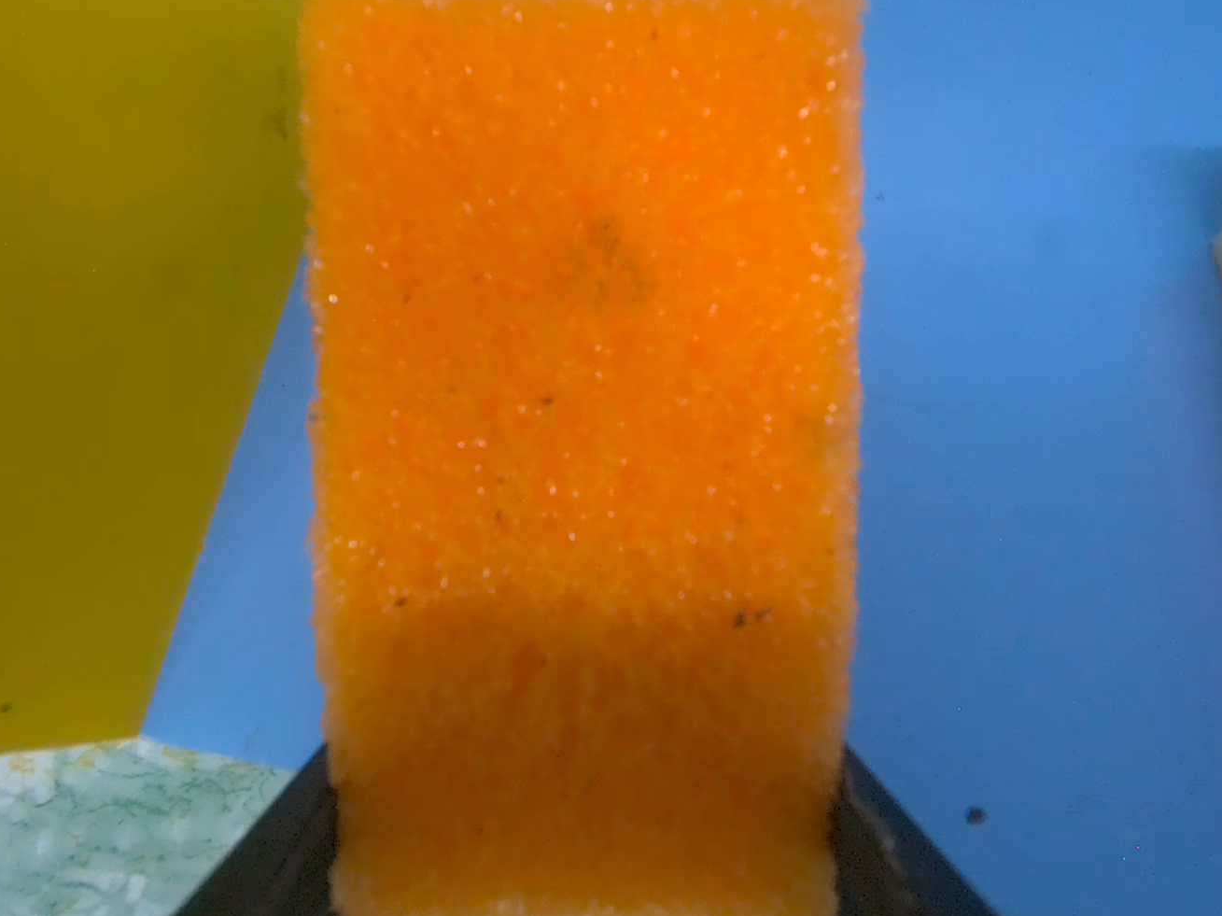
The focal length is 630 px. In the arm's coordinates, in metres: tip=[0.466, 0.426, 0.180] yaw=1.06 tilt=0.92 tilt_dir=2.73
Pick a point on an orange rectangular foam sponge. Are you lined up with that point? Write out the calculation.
Orange rectangular foam sponge: pixel (586, 178)
Spot straight below the gripper: (575, 748)
Gap right in the image ≈ 0.010 m
Gap up in the image ≈ 0.055 m
Image right, in the arm's axes = (cos(yaw), sin(yaw)) = (cos(1.06), sin(1.06)) = (0.489, 0.872)
Image up, in the arm's axes = (-sin(yaw), cos(yaw)) = (-0.872, 0.489)
Move = gap right * image right + gap up * image up = 0.010 * (0.489, 0.872) + 0.055 * (-0.872, 0.489) = (-0.043, 0.036) m
Goal = tip + move = (0.466, 0.426) + (-0.043, 0.036) = (0.423, 0.462) m
Distance to move = sqrt((-0.043)^2 + 0.036^2) = 0.056 m
Lined up (within 0.02 m)? 0.056 >= 0.02, so no
